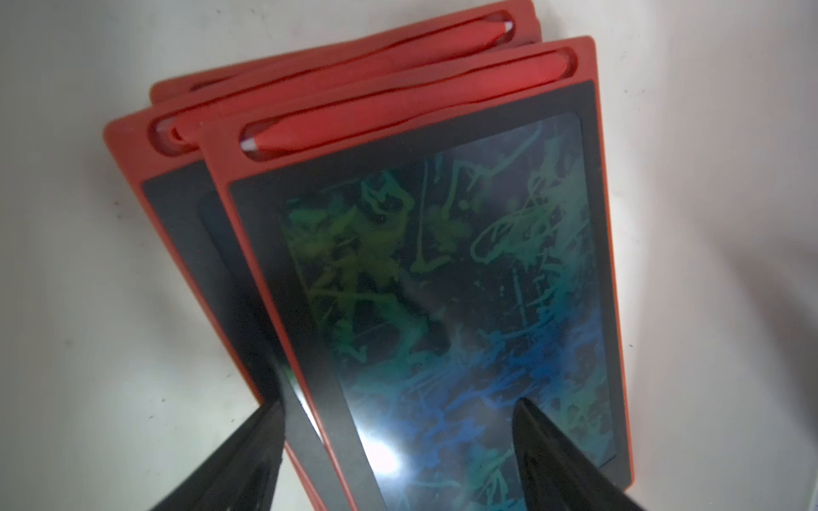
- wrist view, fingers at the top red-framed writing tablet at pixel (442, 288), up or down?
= up
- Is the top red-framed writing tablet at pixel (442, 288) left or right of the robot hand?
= right
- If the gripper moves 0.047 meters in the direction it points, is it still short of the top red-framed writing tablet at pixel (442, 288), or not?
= no
